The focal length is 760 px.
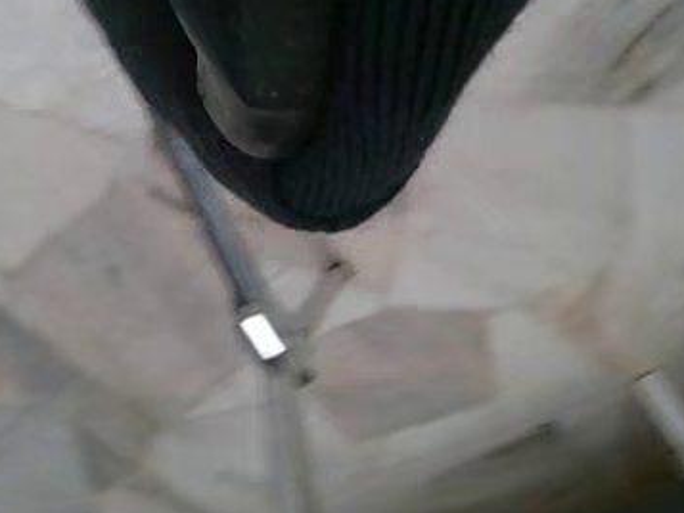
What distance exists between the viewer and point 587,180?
905 millimetres

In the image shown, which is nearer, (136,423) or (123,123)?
(123,123)

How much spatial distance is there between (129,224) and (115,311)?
0.125 meters

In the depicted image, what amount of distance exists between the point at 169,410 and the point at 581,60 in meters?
0.661

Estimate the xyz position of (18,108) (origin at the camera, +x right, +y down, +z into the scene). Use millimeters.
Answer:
(-314, -144, 711)

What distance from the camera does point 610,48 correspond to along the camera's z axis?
808 millimetres

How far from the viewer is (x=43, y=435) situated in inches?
38.79

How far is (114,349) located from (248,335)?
0.471 m

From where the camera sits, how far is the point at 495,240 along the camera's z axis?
36.62 inches

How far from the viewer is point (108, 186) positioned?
784 mm

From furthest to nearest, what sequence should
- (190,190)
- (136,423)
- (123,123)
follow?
(136,423)
(123,123)
(190,190)

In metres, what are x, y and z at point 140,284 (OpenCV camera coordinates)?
(-0.233, 0.031, 0.870)

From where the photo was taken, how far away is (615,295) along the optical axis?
1032 mm

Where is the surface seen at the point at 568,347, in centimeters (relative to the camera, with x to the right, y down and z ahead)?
(31.1, 12.4, 107.9)

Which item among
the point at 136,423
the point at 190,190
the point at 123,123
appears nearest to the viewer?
the point at 190,190

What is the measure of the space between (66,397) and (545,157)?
2.144 feet

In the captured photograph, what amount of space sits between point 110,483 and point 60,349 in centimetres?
26.3

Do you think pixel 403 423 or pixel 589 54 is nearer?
pixel 589 54

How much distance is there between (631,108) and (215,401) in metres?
0.624

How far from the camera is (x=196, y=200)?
570 mm

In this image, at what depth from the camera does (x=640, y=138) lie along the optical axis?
0.886 metres

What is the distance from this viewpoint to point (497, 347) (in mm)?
1046

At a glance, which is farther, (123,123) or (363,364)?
(363,364)
